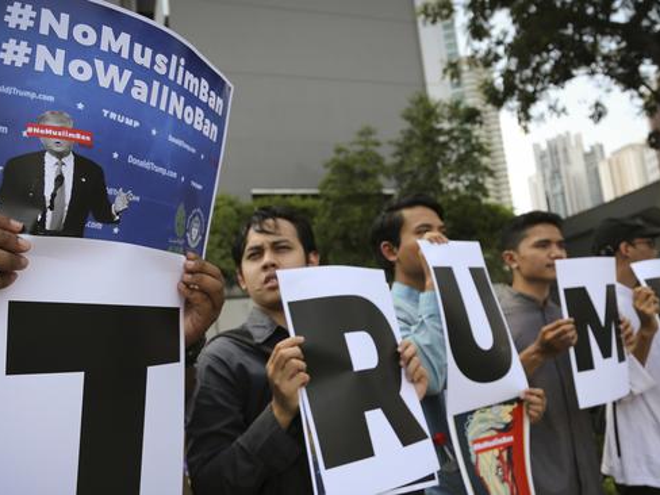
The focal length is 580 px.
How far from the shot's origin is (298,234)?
2.12m

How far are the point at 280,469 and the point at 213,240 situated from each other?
13789mm

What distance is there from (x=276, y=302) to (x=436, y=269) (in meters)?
0.58

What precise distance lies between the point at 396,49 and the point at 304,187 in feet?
22.9

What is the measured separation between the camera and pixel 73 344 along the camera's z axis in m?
0.99

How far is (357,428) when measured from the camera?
154cm

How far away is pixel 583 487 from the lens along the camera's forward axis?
7.56ft

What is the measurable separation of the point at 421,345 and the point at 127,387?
1226 mm

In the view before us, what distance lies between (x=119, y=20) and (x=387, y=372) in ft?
3.78

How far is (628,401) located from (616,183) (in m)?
15.0

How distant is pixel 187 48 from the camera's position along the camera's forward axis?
3.77ft

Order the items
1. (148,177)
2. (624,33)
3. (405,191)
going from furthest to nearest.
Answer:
(405,191), (624,33), (148,177)

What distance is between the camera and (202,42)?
65.1ft

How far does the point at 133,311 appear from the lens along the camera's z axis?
108 centimetres

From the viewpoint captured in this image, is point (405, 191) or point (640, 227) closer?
point (640, 227)

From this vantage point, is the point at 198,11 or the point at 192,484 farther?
the point at 198,11

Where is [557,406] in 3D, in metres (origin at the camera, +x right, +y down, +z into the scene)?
(0.97, 0.68, 2.46)

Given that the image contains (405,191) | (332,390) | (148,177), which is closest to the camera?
(148,177)

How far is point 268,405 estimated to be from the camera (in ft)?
5.51

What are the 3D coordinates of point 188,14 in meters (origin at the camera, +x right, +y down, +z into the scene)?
(-4.82, -7.95, 19.60)

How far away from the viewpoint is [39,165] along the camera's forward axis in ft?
3.08

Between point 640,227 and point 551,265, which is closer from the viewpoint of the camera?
point 551,265

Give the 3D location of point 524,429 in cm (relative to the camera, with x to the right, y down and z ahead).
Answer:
(70, 66, 208)
